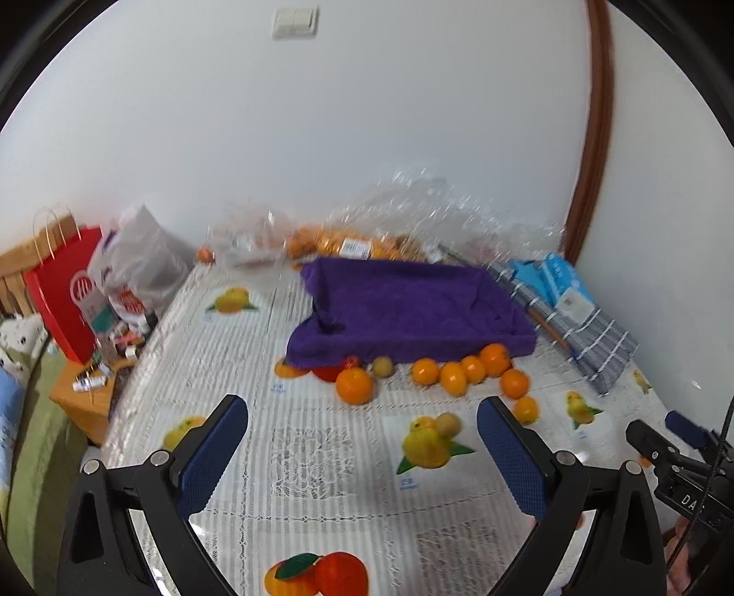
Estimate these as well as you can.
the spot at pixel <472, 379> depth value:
32.2 centimetres
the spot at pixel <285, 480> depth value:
21.7 centimetres
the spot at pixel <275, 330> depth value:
37.4 centimetres
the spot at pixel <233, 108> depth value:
41.7 centimetres
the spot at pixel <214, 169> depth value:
49.4 centimetres
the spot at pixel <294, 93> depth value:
42.3 centimetres
